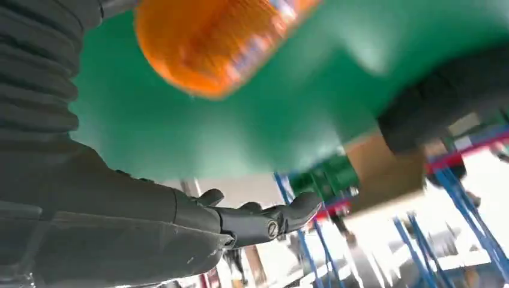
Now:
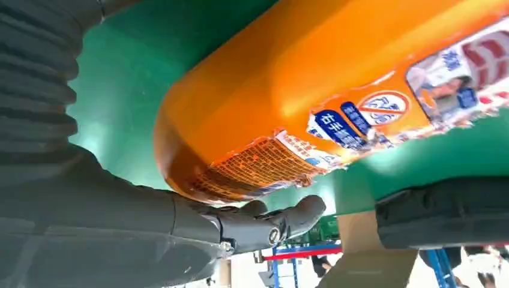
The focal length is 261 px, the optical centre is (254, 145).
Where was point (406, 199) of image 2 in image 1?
[402, 100]
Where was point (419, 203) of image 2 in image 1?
[416, 97]
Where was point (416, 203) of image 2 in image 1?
[413, 98]
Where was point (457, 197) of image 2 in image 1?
[446, 77]
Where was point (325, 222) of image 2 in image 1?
[334, 178]
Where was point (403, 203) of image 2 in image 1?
[401, 104]
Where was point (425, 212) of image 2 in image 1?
[423, 102]
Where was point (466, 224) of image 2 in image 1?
[460, 96]
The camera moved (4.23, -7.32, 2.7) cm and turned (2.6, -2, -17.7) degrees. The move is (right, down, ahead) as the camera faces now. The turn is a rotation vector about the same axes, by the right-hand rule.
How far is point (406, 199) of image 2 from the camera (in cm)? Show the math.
Match in image 1: (402, 100)
Lens distortion: small
Corrected for the turn = (402, 100) rotated by (-2.6, 2, 17.7) degrees = (419, 160)
Shift in y = 160 - 199 = -39 px
Pixels from centre = 160 - 145 = 15 px
Depth = (focal length × move down - pixels from centre × move ahead) / shift = (261 × (-7.32) - 15 × 2.7) / (-39) = (-1910.52 - 40.5) / (-39) = -1951.02 / (-39) = 50.0 cm
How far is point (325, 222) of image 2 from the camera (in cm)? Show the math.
Match in image 1: (334, 178)
Lens distortion: small
Corrected for the turn = (334, 178) rotated by (-2.6, 2, 17.7) degrees = (329, 215)
Shift in y = 215 - 222 = -7 px, too small to triangulate
Depth ≈ 265.7 cm
